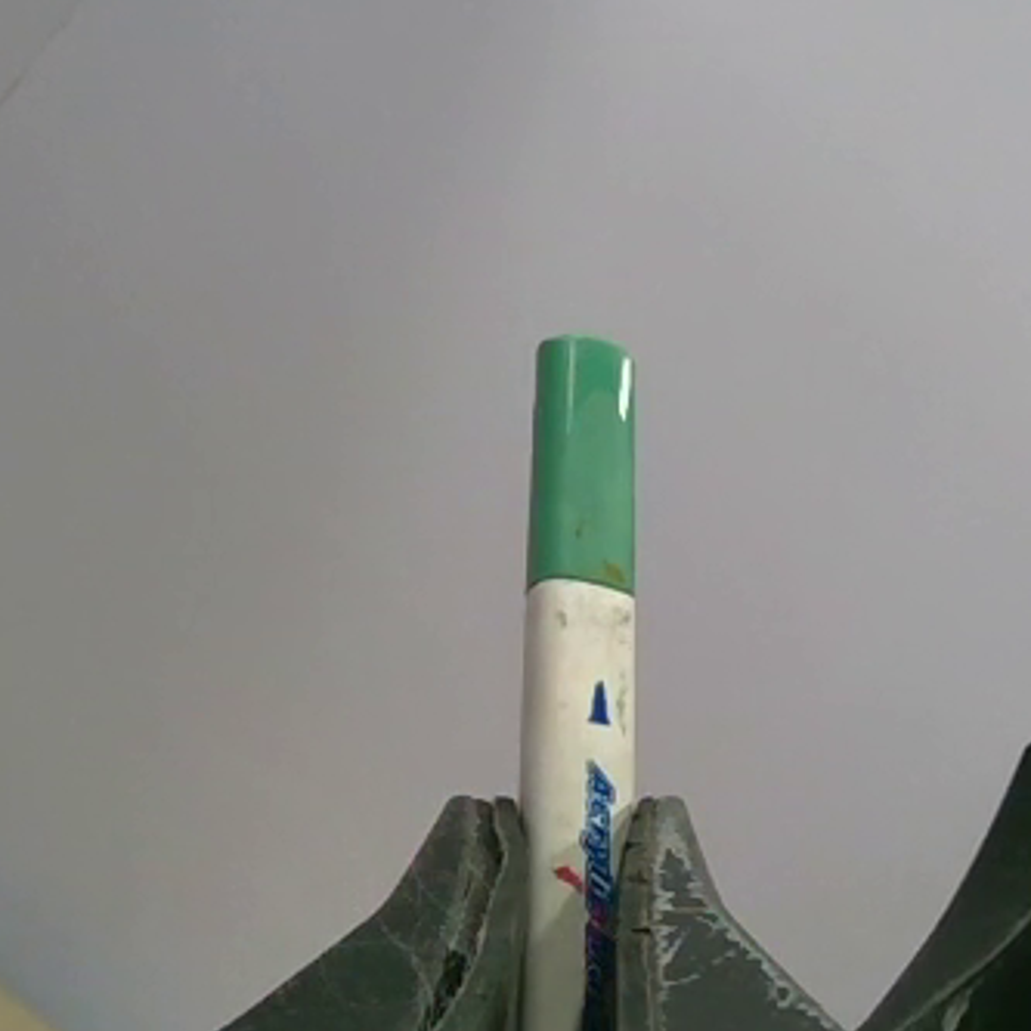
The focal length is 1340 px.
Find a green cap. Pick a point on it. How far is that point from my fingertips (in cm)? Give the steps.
Where the fingertips would meet: pixel (584, 817), depth: about 14.8 cm
Green cap: pixel (580, 394), depth: about 15.2 cm
Forward = object depth - fingertip depth = 15.2 - 14.8 = 0.4 cm
Right of the fingertips: about -0.1 cm
Down from the fingertips: about -4.7 cm
Total distance = sqrt(forward^2 + right^2 + down^2) = sqrt(0.4^2 + (-0.1)^2 + (-4.7)^2) = 4.7 cm
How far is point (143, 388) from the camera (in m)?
0.703
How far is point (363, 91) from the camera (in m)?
0.701
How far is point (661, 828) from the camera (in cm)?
12.8
